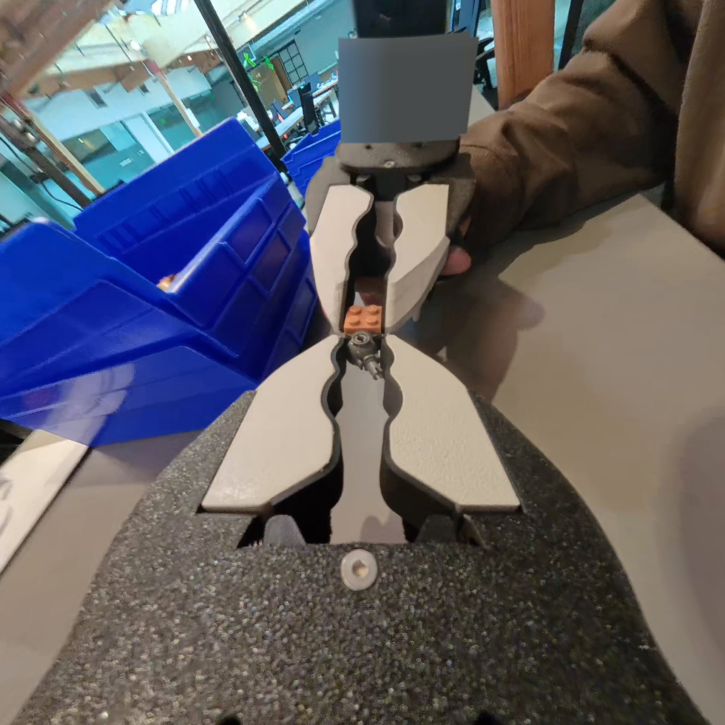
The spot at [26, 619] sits 220 millimetres from the camera.
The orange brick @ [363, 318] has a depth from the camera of 136 millimetres.
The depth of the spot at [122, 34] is 4863 millimetres.
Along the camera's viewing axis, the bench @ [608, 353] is 182 millimetres out.
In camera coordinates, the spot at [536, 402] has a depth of 179 millimetres.
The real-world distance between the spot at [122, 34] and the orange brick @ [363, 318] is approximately 8023 millimetres.
